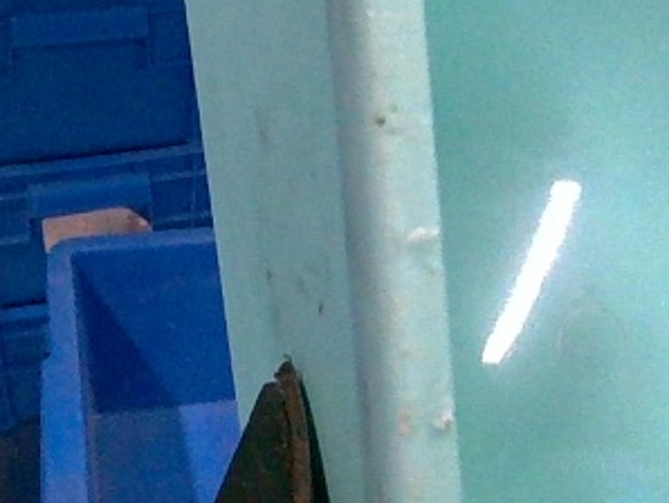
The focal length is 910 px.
From where the picture was taken, pixel (x=19, y=252) is about 75.8 cm away.
Of pixel (x=631, y=468) and pixel (x=55, y=81), the more distant from the viewpoint is pixel (x=55, y=81).
Seen from the camera, pixel (x=353, y=266) lies at a depth of 6.4 cm.
Of pixel (x=640, y=70) and pixel (x=102, y=72), the one farther from the camera is pixel (x=102, y=72).
